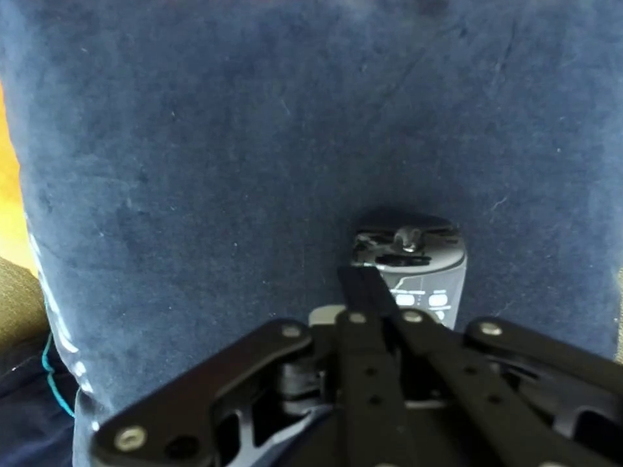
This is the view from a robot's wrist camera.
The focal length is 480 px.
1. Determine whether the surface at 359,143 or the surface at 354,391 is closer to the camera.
surface at 354,391
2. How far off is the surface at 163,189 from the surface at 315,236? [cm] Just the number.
7.7
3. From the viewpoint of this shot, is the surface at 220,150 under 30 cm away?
Yes
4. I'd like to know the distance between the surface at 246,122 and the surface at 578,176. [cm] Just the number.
17.8
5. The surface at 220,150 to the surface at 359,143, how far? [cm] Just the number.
6.6
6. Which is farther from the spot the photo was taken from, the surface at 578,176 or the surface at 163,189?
surface at 578,176
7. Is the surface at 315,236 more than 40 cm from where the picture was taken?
No
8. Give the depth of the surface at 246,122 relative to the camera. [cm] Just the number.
21.9
